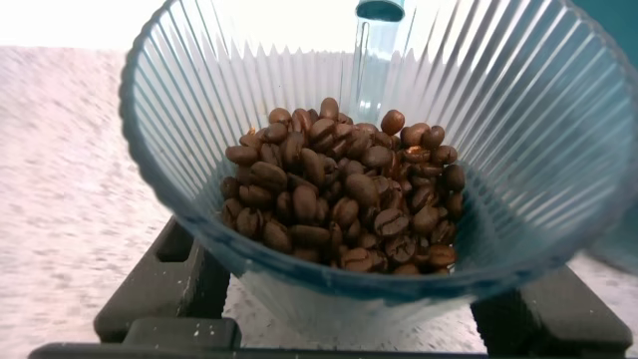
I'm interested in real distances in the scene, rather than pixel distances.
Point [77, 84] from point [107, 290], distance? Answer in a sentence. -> The Euclidean distance from point [77, 84] to point [107, 290] measures 19.3 centimeters.
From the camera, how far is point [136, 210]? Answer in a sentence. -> In this image, the depth of point [136, 210] is roughly 20.4 centimeters.
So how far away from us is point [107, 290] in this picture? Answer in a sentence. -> The range from the camera to point [107, 290] is 17.7 centimeters.
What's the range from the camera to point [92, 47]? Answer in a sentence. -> Point [92, 47] appears at a camera distance of 30.1 centimeters.
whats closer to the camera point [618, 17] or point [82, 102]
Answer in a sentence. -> In the comparison between point [618, 17] and point [82, 102], the closer to the camera is point [618, 17].
